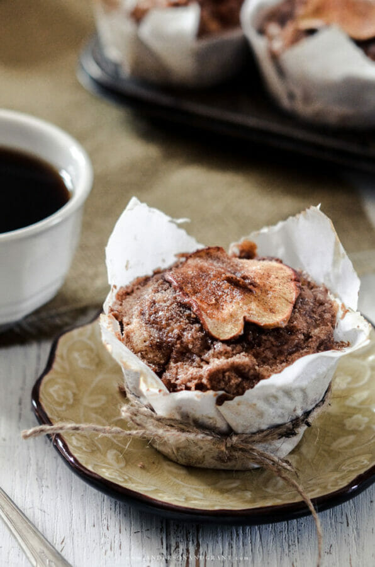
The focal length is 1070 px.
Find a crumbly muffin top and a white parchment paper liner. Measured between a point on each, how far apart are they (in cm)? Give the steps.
Crumbly muffin top: pixel (208, 353), depth: about 34.9 cm
White parchment paper liner: pixel (270, 394), depth: about 33.6 cm
Gap in the image plane: about 2.3 cm
Depth gap = 34.9 - 33.6 = 1.3 cm
Straight-line distance = sqrt(gap in the image plane^2 + depth gap^2) = sqrt(2.3^2 + 1.3^2) = 2.6 cm
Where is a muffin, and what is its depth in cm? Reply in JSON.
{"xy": [229, 327], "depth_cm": 35.0}
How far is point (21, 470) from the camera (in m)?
0.381
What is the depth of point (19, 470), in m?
0.381
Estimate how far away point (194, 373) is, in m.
0.344
